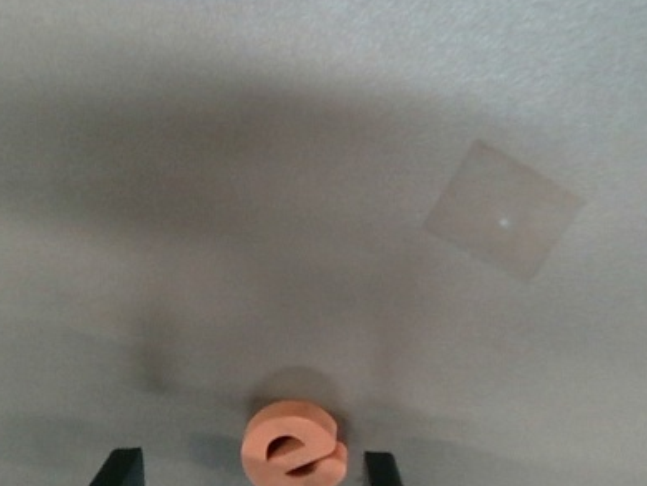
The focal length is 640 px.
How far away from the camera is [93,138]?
0.483ft

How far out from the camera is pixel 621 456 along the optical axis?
171 mm

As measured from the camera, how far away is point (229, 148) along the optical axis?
0.148 metres

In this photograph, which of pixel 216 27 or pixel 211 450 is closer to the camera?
pixel 216 27

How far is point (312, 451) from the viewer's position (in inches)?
6.35

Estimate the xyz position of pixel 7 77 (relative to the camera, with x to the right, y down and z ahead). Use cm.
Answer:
(-7.2, -3.8, 14.3)

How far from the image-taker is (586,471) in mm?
172

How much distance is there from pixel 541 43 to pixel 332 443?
10.6 cm

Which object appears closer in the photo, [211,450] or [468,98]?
[468,98]

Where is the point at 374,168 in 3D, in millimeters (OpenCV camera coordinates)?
(12, -17, 149)

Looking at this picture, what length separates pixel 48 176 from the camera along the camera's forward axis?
14.9 centimetres

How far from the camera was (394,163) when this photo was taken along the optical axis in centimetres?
14.9

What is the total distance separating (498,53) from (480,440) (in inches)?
3.83

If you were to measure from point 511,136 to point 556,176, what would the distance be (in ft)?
0.047

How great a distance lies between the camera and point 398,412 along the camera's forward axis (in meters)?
0.167

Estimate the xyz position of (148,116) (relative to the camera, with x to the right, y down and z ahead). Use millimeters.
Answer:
(-40, -29, 146)

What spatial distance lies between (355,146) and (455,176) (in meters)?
0.024

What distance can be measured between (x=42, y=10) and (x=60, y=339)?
79 millimetres

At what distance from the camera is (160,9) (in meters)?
0.140

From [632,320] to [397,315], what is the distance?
0.190 ft
